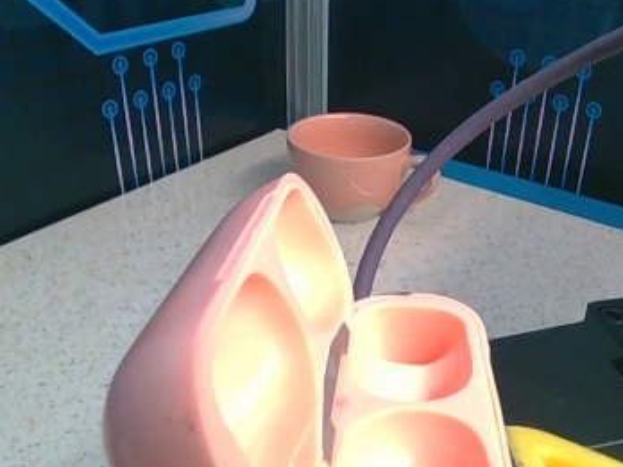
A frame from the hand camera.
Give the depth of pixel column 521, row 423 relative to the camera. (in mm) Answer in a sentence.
The estimated depth of pixel column 521, row 423 from the camera is 130 millimetres.
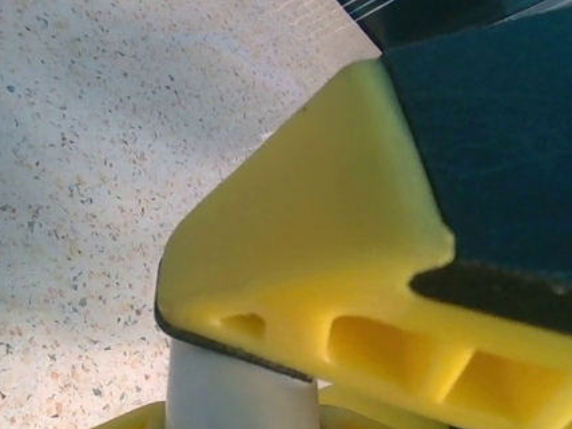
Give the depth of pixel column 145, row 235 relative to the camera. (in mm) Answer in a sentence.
The estimated depth of pixel column 145, row 235 from the camera is 241 millimetres.
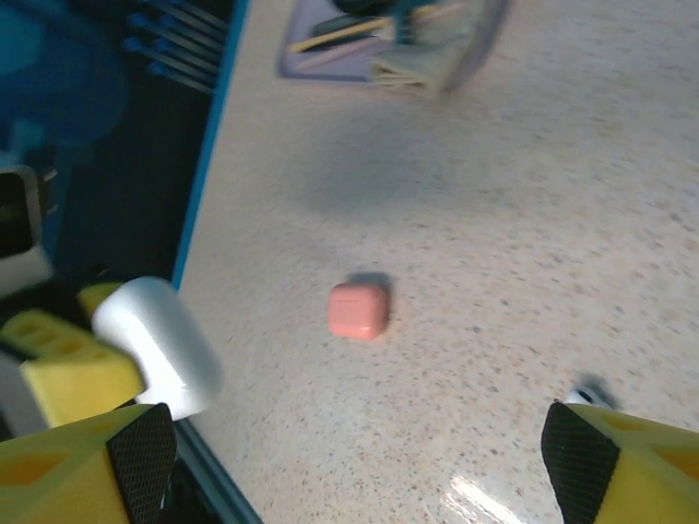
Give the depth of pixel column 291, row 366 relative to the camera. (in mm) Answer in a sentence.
The estimated depth of pixel column 291, row 366 from the camera is 424 millimetres.
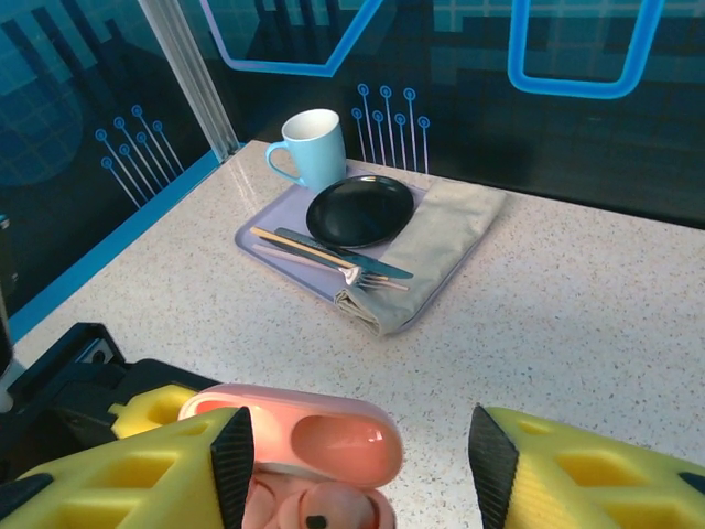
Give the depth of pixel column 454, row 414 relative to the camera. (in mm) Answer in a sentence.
The estimated depth of pixel column 454, row 414 from the camera is 405 millimetres.
